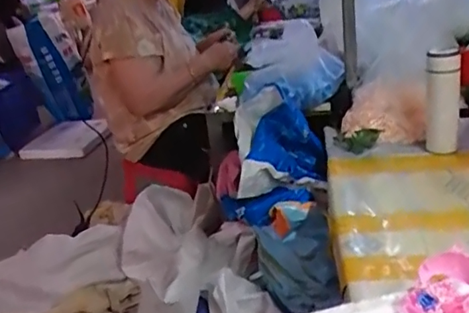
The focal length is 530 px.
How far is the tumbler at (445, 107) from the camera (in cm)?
97.6
